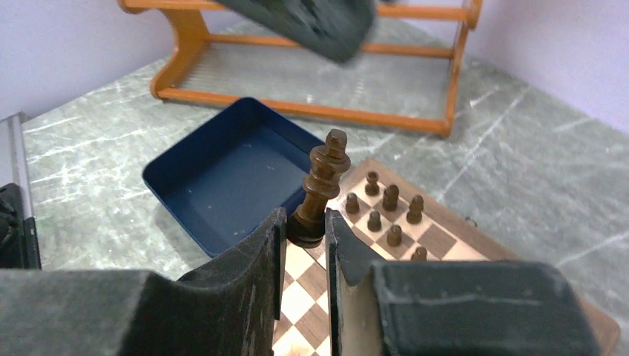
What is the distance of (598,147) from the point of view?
410 mm

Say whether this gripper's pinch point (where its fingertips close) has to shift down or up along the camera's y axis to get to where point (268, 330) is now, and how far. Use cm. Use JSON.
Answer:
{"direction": "down", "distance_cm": 2.9}

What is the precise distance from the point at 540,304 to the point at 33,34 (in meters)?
0.763

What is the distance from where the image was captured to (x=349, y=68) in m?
0.566

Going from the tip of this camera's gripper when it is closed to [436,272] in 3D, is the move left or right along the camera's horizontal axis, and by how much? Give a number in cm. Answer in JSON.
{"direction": "right", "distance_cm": 1.8}

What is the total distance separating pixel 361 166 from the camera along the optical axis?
1.338ft

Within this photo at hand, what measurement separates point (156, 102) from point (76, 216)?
0.769ft

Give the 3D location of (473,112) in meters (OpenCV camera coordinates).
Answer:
(0.226, -0.094, 0.472)

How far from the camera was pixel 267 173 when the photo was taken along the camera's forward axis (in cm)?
44.8

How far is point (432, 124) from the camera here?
1.422ft

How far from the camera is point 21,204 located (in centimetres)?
46.8

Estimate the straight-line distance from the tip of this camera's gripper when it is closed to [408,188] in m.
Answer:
0.255

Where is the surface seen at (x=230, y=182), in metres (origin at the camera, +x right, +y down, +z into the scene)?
(-0.125, 0.009, 0.446)

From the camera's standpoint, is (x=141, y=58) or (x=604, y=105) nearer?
(x=604, y=105)

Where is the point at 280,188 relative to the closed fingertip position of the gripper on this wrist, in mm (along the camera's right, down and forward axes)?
(-47, -3, 282)

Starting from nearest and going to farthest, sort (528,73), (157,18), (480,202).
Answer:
(480,202) < (528,73) < (157,18)

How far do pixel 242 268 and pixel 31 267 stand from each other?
481 mm

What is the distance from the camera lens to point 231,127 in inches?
18.82

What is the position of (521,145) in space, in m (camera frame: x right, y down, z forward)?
(0.268, -0.041, 0.426)

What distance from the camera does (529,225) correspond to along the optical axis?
0.362 m

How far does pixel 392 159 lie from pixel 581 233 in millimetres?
227

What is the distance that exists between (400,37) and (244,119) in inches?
13.38

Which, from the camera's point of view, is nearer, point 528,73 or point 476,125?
point 476,125

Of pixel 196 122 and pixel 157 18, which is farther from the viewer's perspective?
pixel 157 18

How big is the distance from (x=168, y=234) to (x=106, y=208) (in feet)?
0.384

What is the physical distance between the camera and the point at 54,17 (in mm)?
542

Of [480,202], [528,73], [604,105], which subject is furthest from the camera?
[528,73]
